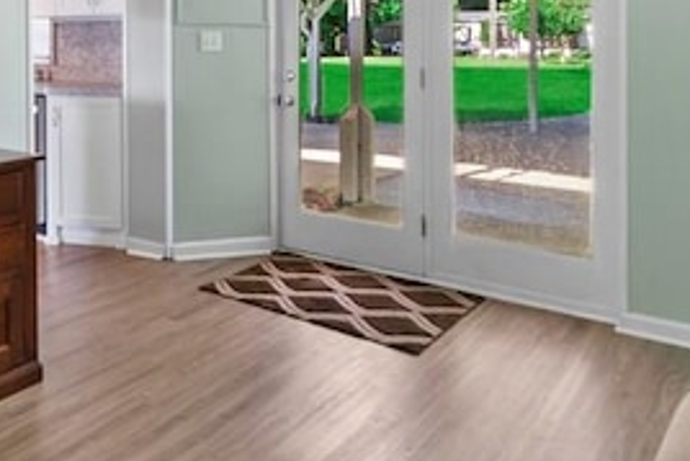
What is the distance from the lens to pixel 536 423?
273 cm

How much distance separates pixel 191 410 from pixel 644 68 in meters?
2.43

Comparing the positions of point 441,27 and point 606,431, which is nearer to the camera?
point 606,431

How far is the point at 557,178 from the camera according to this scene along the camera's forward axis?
3.85 metres

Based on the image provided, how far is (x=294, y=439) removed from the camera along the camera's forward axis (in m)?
2.51

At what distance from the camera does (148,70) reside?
4261 mm

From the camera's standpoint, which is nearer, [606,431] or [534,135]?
[606,431]

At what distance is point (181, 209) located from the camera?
4.39m

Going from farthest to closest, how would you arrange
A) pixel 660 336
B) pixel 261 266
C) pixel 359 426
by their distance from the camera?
pixel 261 266
pixel 660 336
pixel 359 426

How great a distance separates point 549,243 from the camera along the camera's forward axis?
3.90m

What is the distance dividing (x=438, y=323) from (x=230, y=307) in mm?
986

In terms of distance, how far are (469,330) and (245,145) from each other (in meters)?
1.77

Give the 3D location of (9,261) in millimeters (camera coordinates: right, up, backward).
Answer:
(-1210, -112, -2545)

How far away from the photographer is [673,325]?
3.57 m

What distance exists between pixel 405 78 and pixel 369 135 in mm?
419

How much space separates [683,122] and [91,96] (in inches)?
130

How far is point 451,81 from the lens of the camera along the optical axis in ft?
12.9

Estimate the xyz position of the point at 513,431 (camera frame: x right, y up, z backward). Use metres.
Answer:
(0.53, -0.64, -2.67)

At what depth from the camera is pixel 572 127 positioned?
3764mm

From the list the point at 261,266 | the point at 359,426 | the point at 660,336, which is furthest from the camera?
the point at 261,266

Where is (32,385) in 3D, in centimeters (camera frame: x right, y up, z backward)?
(-117, -57, -270)

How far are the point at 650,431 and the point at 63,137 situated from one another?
3.65 metres

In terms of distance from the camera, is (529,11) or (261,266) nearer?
(529,11)
